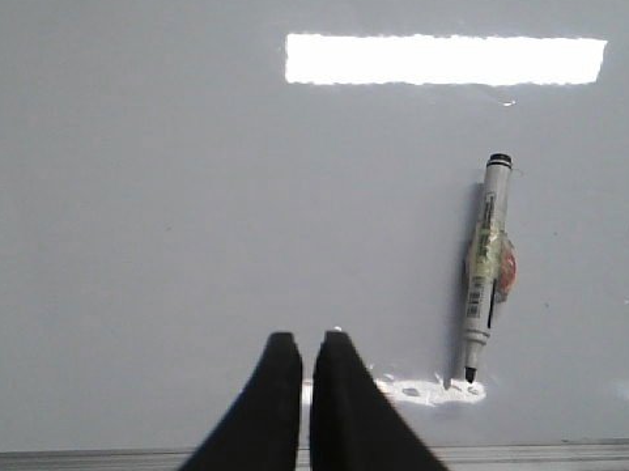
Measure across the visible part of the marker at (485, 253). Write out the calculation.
Actual size ≈ 13.9 cm
Edges: (465, 376), (502, 153)
Size in pixels = sqrt((502 - 465)^2 + (376 - 153)^2) = 226 px
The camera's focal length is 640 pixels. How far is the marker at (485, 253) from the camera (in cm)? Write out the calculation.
Distance from the camera = focal length * actual size / size in pixels = 640 * 13.9 / 226 = 39.4 cm
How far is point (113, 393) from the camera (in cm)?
34.5
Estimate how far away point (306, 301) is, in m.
0.373
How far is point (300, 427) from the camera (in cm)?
8.8
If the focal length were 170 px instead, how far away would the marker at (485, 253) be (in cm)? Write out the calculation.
Distance from the camera = focal length * actual size / size in pixels = 170 * 13.9 / 226 = 10.5 cm
